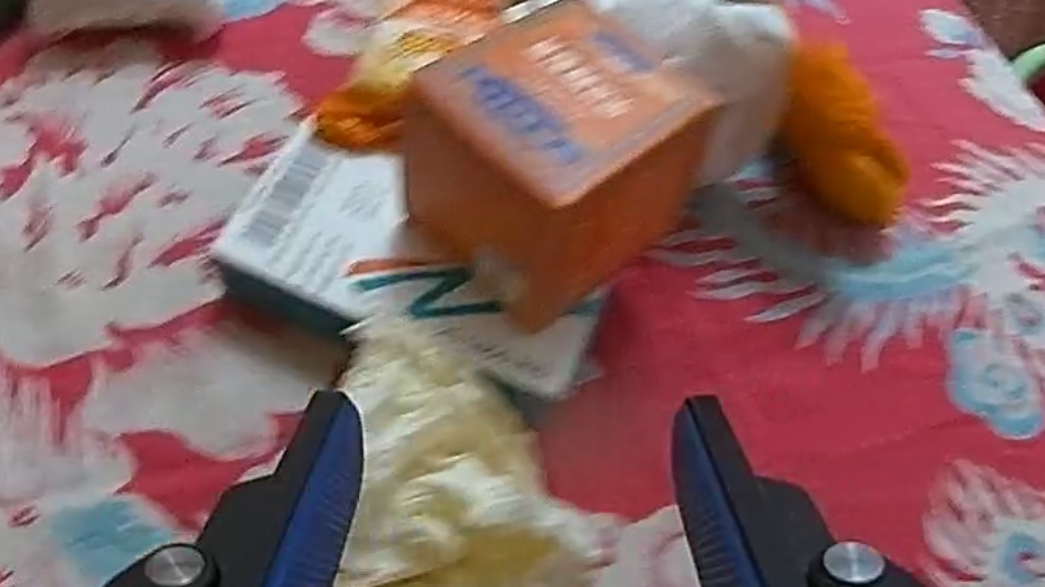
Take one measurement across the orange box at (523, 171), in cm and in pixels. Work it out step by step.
Real span ≈ 5.9 cm
Edge pixels: (446, 246), (649, 51)
Span in pixels = √((649 - 446)² + (246 - 51)²) = 281 px
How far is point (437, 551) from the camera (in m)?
0.130
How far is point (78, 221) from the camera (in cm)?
19.9
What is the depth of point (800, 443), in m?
0.185
